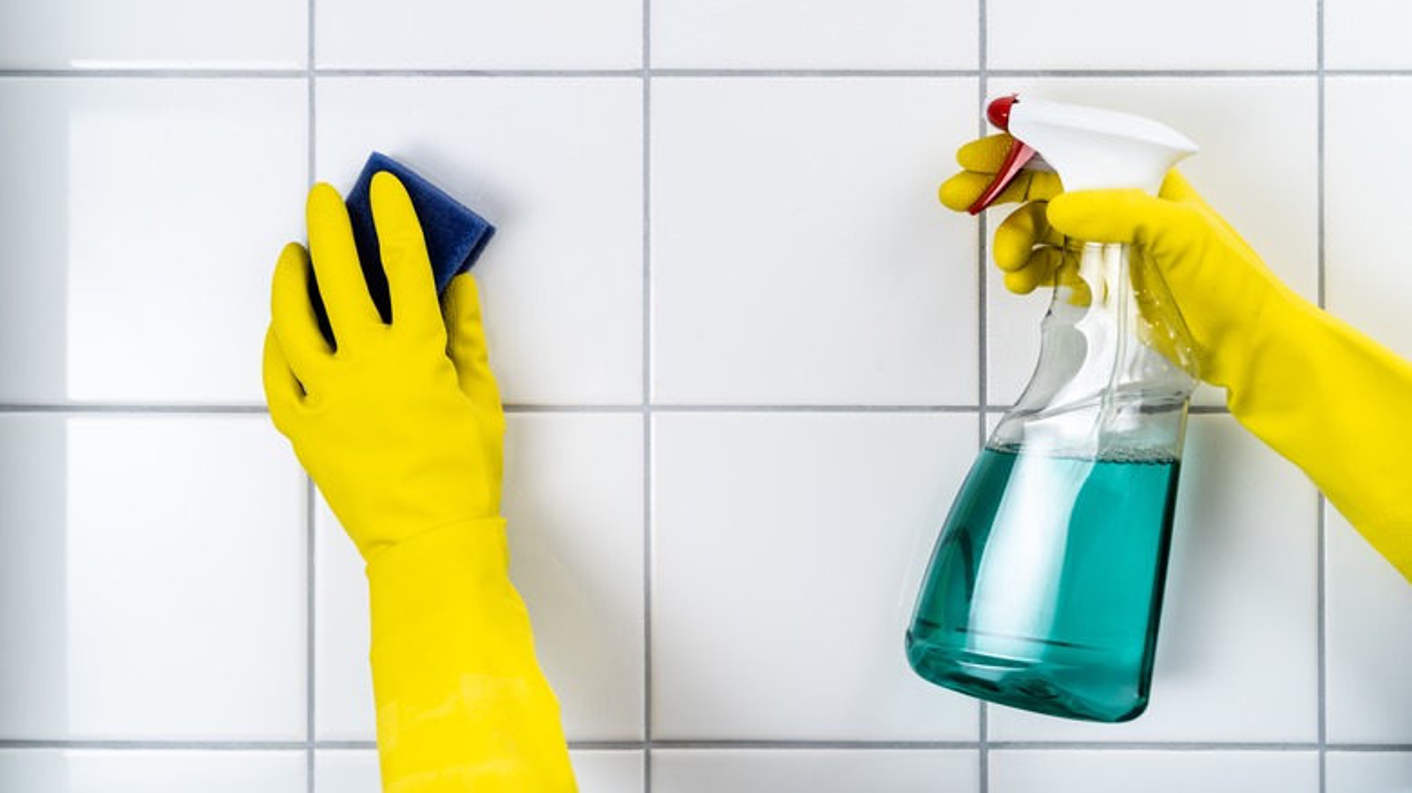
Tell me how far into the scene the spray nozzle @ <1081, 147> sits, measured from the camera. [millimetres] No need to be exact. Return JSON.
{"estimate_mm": 650}
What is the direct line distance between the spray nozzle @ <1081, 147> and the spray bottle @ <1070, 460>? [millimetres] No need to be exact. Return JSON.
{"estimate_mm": 133}
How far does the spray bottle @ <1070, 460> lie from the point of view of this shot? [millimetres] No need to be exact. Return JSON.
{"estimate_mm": 663}
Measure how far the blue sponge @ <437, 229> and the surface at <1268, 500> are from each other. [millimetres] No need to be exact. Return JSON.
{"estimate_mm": 417}
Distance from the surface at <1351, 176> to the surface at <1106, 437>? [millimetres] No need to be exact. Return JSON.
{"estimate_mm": 202}
